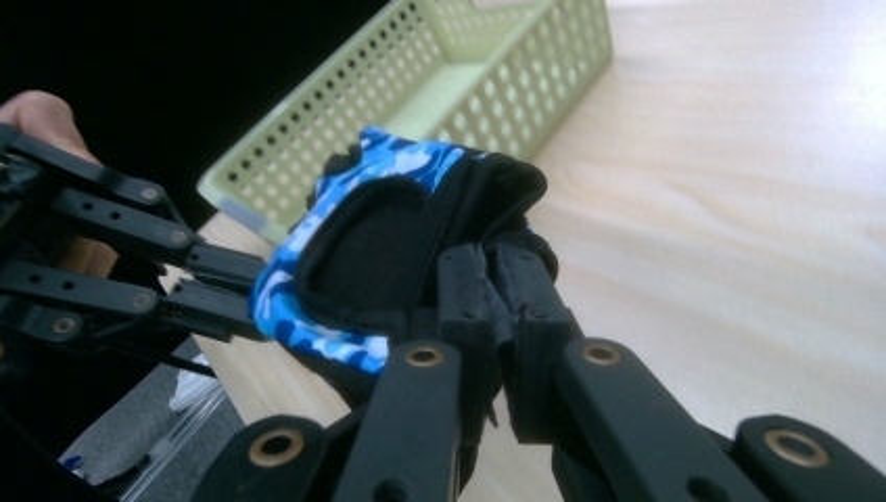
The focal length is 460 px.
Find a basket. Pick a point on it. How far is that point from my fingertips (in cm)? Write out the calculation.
Where the fingertips would meet: at (478, 277), depth ≈ 11.2 cm
Basket: at (456, 72), depth ≈ 46.0 cm
Ahead = object depth - fingertip depth = 46.0 - 11.2 = 34.8 cm
Right of the fingertips ≈ 0.6 cm
Down from the fingertips ≈ -18.8 cm
Total distance = √(ahead² + right² + down²) = √(34.8² + 0.6² + (-18.8)²) = 39.6 cm
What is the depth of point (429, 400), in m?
0.058
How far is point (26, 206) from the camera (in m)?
0.161
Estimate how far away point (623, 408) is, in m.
0.057
